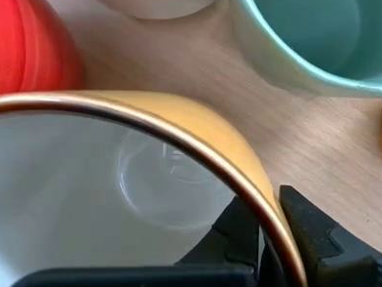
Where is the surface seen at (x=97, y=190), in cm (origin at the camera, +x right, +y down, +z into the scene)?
(-4.1, 2.1, 15.0)

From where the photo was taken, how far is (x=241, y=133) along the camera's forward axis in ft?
0.593

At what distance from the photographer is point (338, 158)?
0.581ft

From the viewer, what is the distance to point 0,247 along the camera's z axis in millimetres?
118

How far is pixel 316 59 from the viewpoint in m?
0.165

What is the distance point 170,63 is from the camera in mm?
180

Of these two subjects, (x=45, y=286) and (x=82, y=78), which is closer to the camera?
(x=45, y=286)

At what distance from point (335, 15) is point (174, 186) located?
0.413 feet

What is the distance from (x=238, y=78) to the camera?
17.8 cm

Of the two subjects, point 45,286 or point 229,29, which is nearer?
point 45,286

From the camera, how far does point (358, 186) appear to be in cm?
17.7

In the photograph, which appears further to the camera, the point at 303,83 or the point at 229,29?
the point at 229,29

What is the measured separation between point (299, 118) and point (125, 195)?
0.104 metres

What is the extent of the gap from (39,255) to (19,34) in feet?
0.253

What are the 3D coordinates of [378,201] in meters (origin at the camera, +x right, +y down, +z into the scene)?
(0.114, 0.035, 0.177)

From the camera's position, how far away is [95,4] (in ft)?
0.592

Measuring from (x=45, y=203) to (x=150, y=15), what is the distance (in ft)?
0.326
